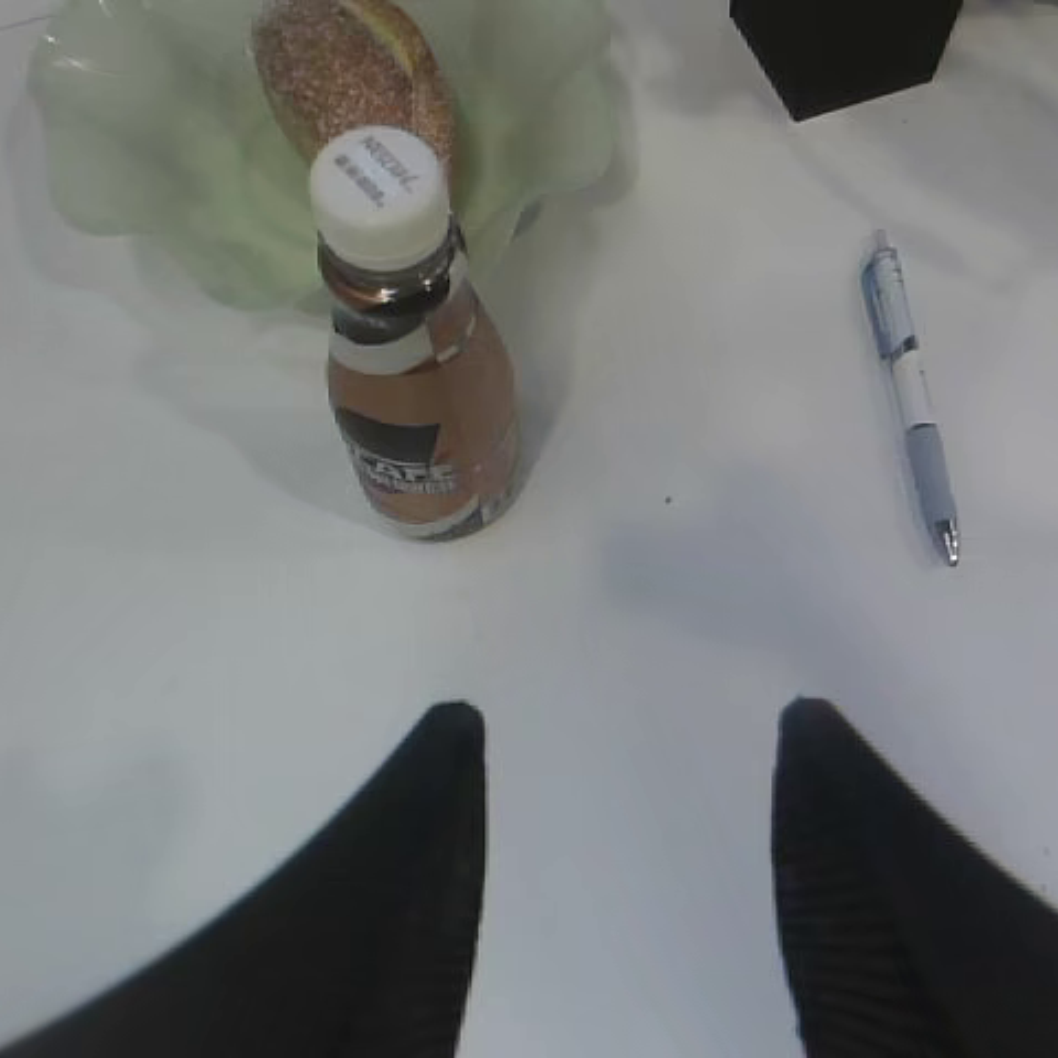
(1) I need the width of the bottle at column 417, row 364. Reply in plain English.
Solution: Best guess: 0.045 metres.
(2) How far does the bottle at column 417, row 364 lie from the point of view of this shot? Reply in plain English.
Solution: It's roughly 0.298 metres from the lens.
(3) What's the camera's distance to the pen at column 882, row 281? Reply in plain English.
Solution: Its depth is about 0.439 metres.
